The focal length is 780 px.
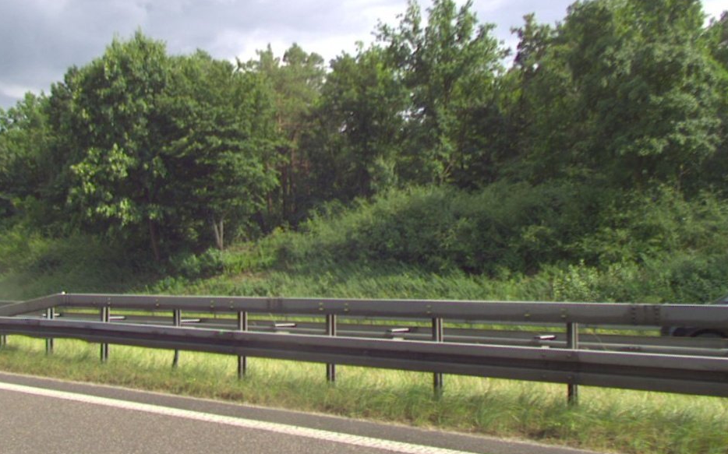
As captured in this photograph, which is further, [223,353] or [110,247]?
[110,247]

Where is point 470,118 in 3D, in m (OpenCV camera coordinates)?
(6.31, -6.44, 50.52)

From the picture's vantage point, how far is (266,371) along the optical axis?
33.7 ft

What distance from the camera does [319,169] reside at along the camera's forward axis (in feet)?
169

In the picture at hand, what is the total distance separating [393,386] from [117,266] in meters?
42.7

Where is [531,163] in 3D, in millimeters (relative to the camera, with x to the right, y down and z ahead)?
(8601, -3244, 43977)

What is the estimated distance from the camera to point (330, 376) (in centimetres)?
900

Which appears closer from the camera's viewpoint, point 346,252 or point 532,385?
point 532,385

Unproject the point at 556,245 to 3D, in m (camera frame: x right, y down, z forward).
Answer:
(7.76, 0.78, 34.50)

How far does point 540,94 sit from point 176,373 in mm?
36505

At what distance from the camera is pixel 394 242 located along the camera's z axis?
37743mm

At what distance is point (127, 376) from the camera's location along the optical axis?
976 centimetres

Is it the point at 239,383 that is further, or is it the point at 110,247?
the point at 110,247

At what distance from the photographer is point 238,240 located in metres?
48.5

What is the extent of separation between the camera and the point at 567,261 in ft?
112

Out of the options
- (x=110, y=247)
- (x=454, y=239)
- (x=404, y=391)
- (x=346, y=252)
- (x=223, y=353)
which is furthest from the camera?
(x=110, y=247)

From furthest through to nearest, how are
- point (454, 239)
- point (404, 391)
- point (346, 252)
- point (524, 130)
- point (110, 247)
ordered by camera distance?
point (524, 130)
point (110, 247)
point (346, 252)
point (454, 239)
point (404, 391)

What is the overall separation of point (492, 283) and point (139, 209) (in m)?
22.3

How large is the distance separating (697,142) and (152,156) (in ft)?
87.3

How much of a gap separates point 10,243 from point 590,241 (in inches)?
1620

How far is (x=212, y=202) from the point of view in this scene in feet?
167

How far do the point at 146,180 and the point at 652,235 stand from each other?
25275 millimetres

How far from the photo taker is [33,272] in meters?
51.6
